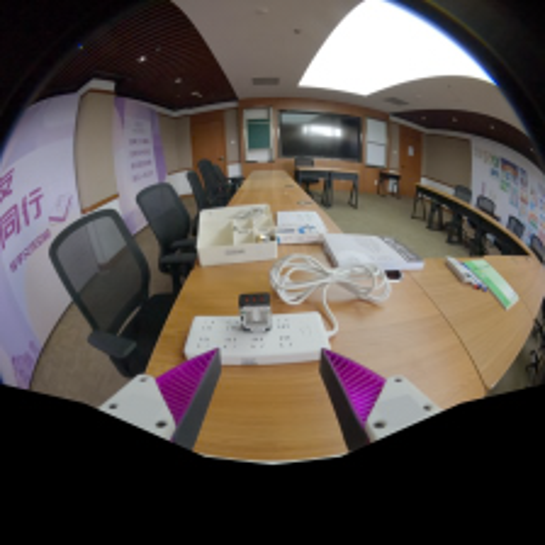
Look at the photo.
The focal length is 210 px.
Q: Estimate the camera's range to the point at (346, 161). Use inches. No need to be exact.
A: 196
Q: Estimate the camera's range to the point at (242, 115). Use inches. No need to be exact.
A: 165
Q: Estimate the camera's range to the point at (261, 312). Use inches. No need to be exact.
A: 12
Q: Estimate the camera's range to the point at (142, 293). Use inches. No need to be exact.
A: 36
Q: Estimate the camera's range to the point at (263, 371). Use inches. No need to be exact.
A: 11
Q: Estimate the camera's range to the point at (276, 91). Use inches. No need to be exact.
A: 135
